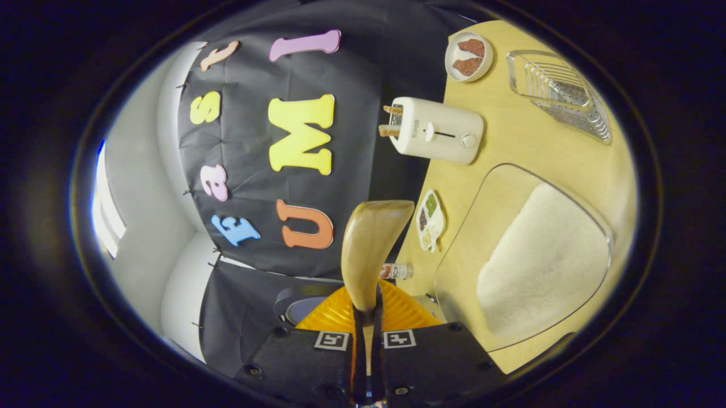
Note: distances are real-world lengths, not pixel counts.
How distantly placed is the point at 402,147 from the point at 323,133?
0.432 m

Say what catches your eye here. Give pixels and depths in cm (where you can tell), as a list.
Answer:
- metal rack [558, 93]
- wooden spoon [368, 249]: 8.2 cm
- white toaster [437, 130]: 28.9 cm
- small seasoning dish [430, 221]: 54.6 cm
- little bottle [395, 271]: 61.9 cm

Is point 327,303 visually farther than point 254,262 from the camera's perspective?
No

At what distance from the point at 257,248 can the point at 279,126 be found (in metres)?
0.852

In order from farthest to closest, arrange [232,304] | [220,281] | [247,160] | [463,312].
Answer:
[220,281], [232,304], [247,160], [463,312]

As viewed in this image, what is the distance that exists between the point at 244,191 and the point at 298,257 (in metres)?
0.528

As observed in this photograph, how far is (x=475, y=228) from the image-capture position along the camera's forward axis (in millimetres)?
343

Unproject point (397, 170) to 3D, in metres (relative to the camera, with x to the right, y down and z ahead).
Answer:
(0.137, -0.166, 0.704)

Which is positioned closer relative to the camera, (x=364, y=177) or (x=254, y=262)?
(x=364, y=177)

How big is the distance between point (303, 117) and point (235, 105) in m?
0.398

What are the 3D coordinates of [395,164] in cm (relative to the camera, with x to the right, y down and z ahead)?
(12.4, -19.4, 69.1)

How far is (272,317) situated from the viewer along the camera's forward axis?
0.831 meters

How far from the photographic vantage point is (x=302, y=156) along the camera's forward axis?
2.309 ft

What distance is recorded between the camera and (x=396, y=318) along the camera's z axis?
7.6 cm

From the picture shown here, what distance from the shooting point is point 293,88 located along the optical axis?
541 mm

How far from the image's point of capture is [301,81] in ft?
1.715

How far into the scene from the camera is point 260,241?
0.978 m

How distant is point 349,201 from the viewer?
792mm
